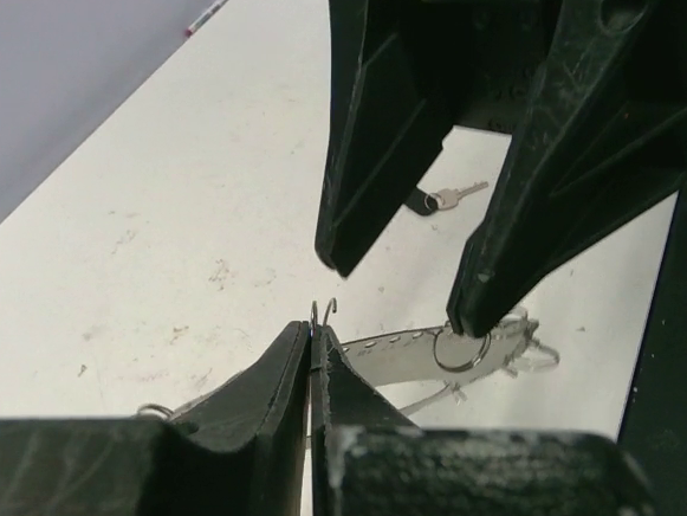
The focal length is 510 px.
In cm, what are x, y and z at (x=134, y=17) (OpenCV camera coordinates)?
(-31.9, -36.5, 77.6)

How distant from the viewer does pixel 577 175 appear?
0.421ft

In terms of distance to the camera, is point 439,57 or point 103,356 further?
point 103,356

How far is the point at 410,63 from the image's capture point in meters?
0.161

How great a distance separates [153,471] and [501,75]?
0.164m

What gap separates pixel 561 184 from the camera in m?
0.124

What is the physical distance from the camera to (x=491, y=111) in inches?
7.08

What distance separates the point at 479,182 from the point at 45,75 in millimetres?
592

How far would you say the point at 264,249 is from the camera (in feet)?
1.633

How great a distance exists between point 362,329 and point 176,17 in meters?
0.690

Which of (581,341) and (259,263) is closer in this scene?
(581,341)

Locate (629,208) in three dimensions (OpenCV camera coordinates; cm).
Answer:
(8.0, -1.4, 14.4)

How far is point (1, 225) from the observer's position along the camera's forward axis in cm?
63.3

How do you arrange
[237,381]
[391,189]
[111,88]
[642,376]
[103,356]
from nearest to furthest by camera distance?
[237,381]
[391,189]
[642,376]
[103,356]
[111,88]

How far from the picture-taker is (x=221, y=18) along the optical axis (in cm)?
84.3

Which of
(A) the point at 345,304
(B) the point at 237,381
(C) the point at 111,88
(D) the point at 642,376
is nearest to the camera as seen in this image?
(B) the point at 237,381

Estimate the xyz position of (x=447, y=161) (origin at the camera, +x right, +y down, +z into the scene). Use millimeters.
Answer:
(102, -94, 511)

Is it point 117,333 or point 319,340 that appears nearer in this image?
point 319,340

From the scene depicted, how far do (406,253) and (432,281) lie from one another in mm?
38

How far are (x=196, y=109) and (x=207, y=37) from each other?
0.650ft

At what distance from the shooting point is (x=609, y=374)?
1.146ft

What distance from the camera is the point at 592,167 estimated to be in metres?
0.131

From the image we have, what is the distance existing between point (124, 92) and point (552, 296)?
703 millimetres
